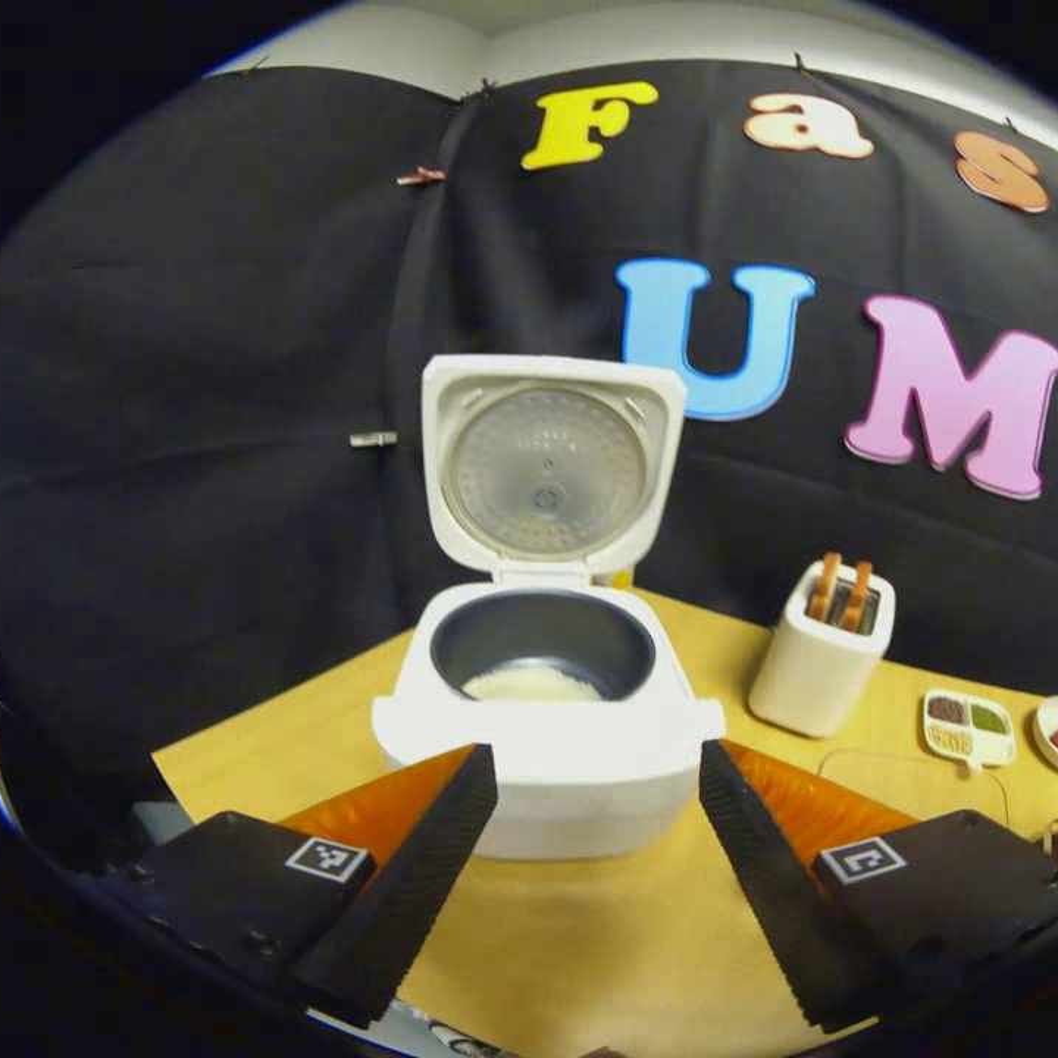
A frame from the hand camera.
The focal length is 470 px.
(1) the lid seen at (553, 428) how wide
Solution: 23.6 centimetres.
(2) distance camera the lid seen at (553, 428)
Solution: 41.7 centimetres.
